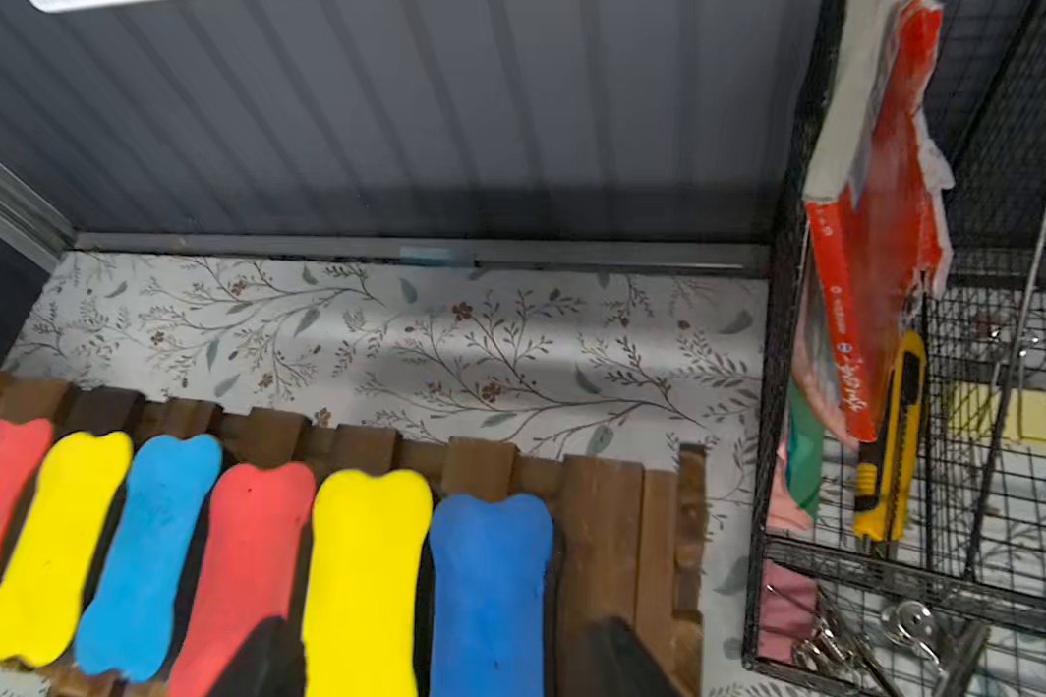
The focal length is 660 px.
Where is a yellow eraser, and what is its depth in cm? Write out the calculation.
Location: (368, 513)
Opposite edges: (305, 610), (414, 618)
Span in pixels = sqrt((414 - 305)^2 + (618 - 610)^2) = 109 px
Real span: about 3.3 cm
Depth = focal length * real span / span in pixels = 660 * 3.3 / 109 = 20.0 cm
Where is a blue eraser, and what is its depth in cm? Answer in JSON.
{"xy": [125, 632], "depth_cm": 20.7}
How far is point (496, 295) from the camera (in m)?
0.573
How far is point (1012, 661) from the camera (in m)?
0.361
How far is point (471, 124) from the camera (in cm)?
48.6
